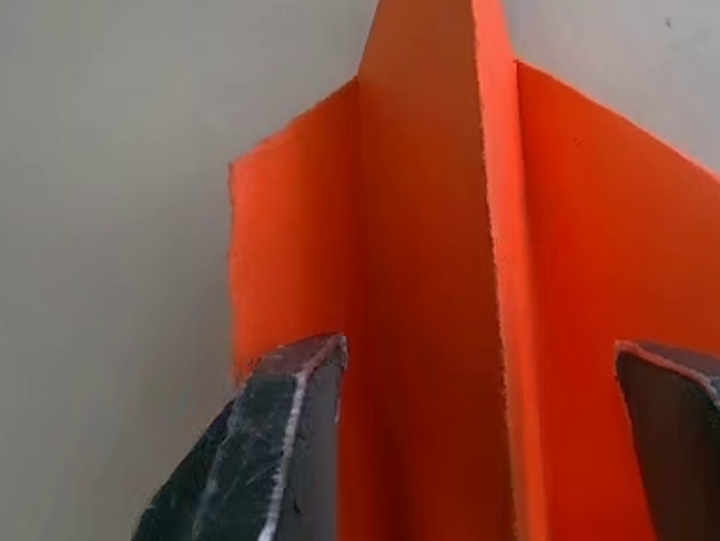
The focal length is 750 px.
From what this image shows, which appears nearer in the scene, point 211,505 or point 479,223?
point 211,505

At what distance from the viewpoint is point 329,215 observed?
11.9 cm

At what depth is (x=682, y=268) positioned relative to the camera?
10.7cm

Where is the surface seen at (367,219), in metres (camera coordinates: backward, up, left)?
(-0.121, 0.008, -0.001)

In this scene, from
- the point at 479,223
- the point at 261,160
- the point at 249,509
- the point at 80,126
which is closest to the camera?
the point at 249,509

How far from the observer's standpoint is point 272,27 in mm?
152

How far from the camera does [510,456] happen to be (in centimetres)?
8.1

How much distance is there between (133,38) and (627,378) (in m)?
0.114

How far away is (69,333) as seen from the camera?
0.434 feet

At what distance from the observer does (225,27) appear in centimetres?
15.2

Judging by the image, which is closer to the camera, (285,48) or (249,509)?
(249,509)

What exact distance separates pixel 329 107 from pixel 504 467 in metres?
0.070

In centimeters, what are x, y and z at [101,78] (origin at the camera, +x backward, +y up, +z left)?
(-14.8, 3.7, 4.9)

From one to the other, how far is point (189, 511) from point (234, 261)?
51mm

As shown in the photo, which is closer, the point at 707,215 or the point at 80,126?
the point at 707,215

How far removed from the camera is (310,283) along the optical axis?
0.114 meters

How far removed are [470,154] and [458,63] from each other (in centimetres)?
1.4

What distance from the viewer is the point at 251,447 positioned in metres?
0.070

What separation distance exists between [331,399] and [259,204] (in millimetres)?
38

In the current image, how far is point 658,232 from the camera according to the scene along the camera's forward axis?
0.362ft

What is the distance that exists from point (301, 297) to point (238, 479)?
0.048 meters

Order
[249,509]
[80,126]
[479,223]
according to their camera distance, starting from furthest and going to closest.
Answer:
[80,126] → [479,223] → [249,509]

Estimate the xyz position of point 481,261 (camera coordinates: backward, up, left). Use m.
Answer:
(-0.089, 0.001, -0.015)
